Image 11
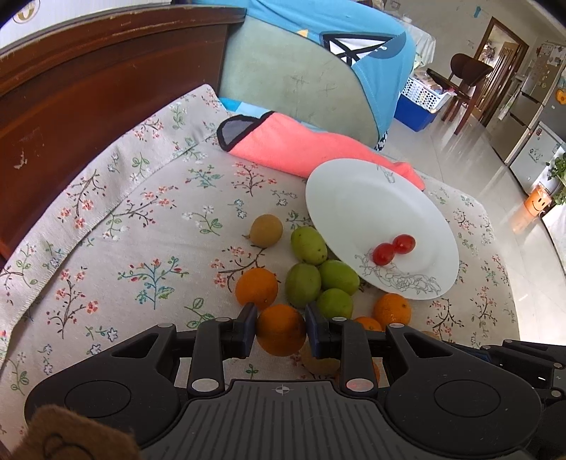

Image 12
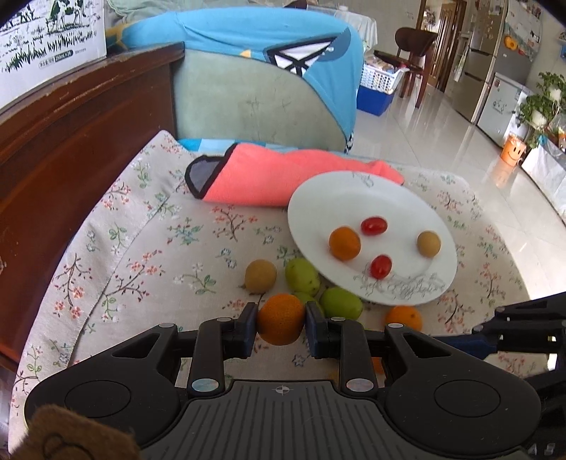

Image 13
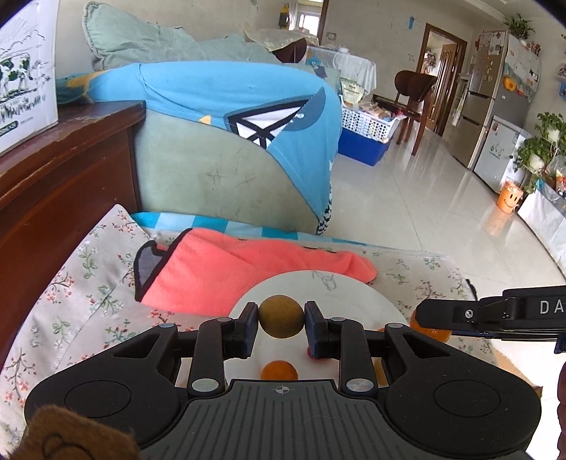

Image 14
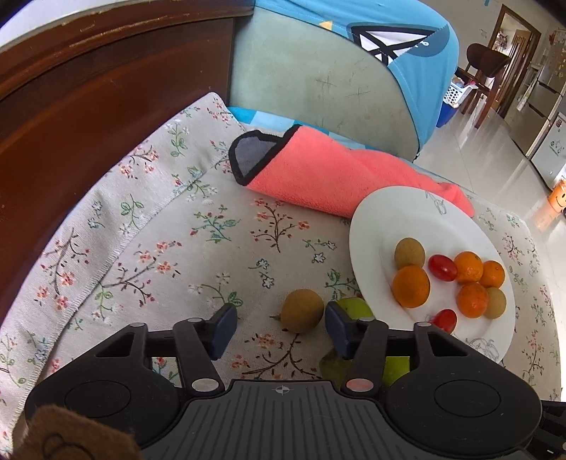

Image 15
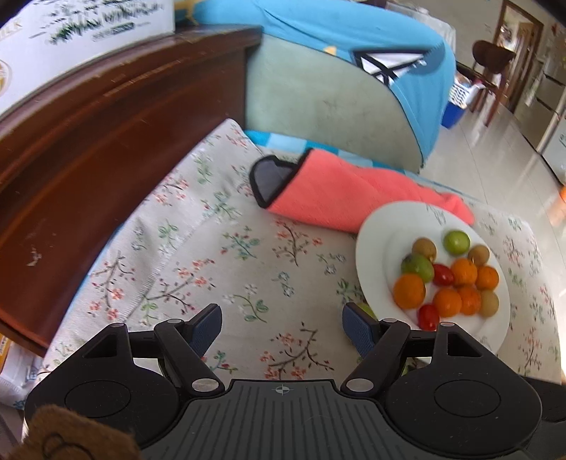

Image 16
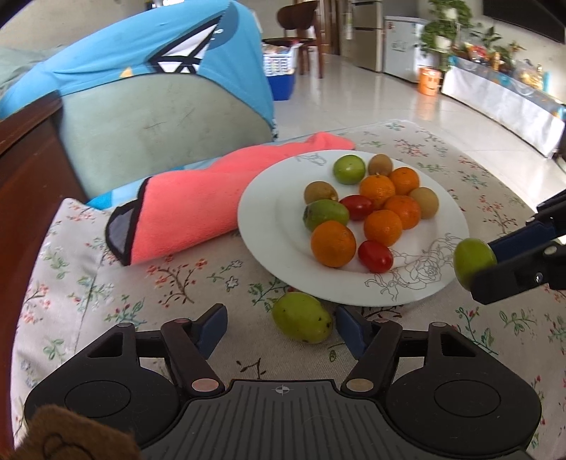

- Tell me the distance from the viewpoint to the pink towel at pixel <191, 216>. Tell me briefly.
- Roughly 21.9 centimeters.
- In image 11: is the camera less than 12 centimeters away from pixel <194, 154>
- No
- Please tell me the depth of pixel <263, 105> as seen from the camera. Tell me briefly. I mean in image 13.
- Somewhere near 30.9 centimeters.
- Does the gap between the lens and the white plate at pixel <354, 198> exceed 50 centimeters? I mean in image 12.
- No
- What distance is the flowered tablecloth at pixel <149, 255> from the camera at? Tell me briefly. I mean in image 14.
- Roughly 18.8 centimeters.
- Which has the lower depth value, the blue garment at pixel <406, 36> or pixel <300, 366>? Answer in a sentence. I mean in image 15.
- Pixel <300, 366> is the nearer one.
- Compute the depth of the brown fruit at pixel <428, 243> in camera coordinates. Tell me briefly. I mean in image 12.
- Roughly 25.8 centimeters from the viewpoint.
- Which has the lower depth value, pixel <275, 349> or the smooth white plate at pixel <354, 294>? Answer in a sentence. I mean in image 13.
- Pixel <275, 349> is the nearer one.
